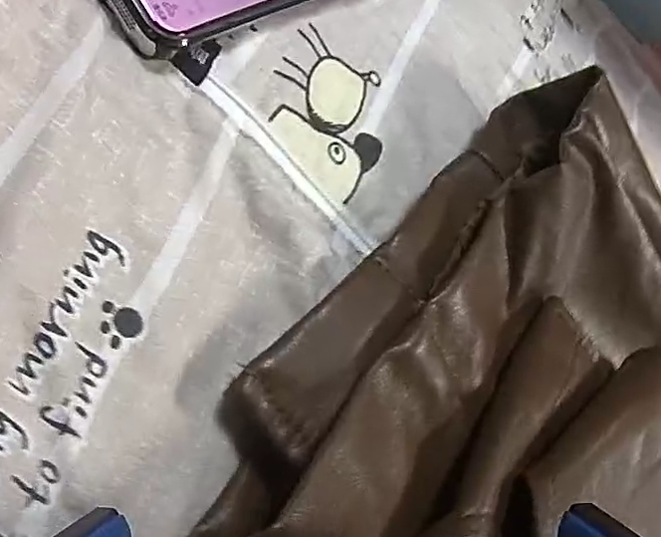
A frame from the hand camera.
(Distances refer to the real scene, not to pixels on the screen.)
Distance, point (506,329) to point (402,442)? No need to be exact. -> 6 centimetres
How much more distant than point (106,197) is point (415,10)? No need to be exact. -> 10 centimetres
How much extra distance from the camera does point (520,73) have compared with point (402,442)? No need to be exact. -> 12 centimetres
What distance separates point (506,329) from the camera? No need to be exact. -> 22 centimetres
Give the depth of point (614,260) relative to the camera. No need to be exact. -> 25 centimetres
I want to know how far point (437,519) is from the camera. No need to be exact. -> 18 centimetres
